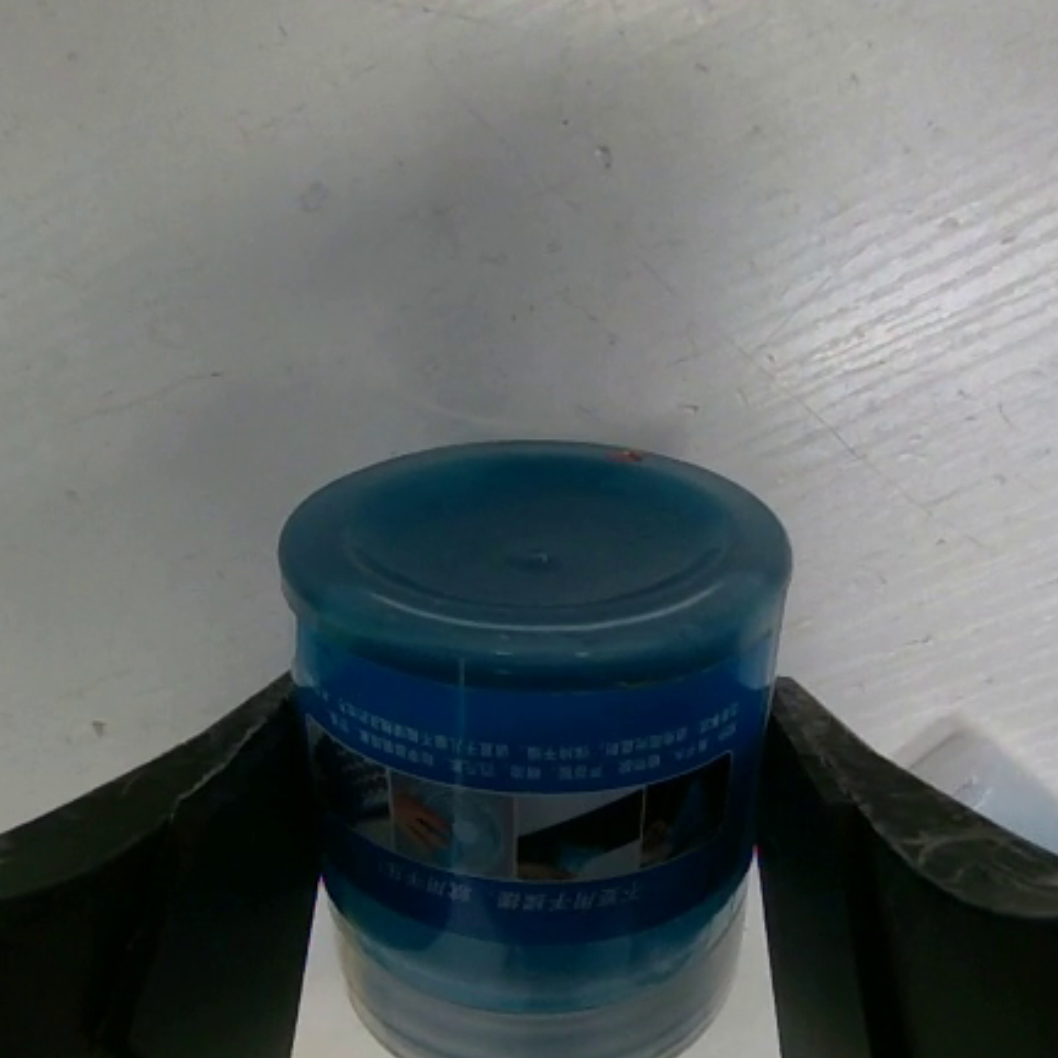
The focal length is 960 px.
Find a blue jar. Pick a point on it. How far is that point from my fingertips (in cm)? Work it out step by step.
Where the fingertips would meet: pixel (548, 696), depth ~ 14.9 cm
Blue jar: pixel (538, 626), depth ~ 9.9 cm
Forward = object depth - fingertip depth = 9.9 - 14.9 = -5.0 cm
Right of the fingertips ~ 0.1 cm
Down from the fingertips ~ -1.3 cm
Straight-line distance = sqrt(forward**2 + right**2 + down**2) = sqrt((-5.0)**2 + 0.1**2 + (-1.3)**2) = 5.2 cm
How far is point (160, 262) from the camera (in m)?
0.14
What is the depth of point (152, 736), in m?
0.18
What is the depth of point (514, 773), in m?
0.10
